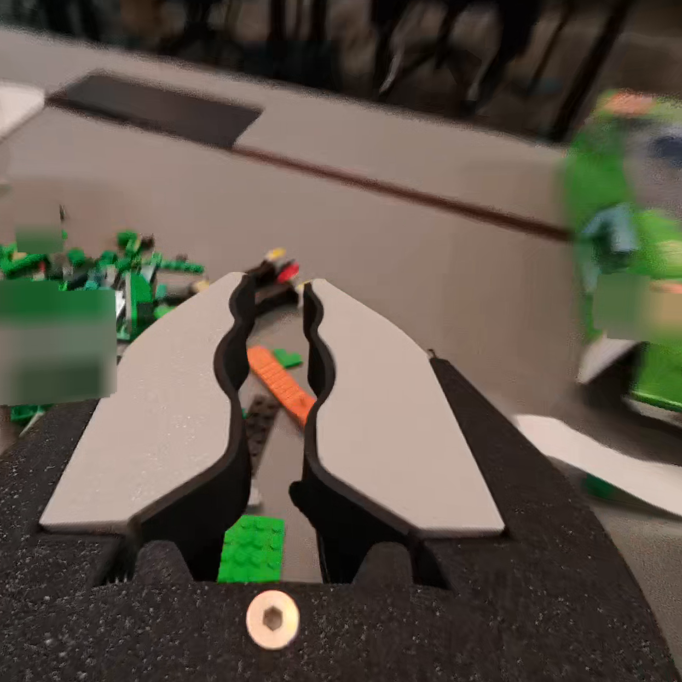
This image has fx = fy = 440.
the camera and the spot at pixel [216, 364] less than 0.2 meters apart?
Yes.
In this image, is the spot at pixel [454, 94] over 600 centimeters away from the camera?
No.
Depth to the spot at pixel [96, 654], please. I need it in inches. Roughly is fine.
About 2 inches.
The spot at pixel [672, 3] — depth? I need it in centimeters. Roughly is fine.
About 300 centimeters.
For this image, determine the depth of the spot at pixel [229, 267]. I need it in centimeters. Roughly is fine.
About 34 centimeters.
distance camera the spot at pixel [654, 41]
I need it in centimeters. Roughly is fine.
About 306 centimeters.
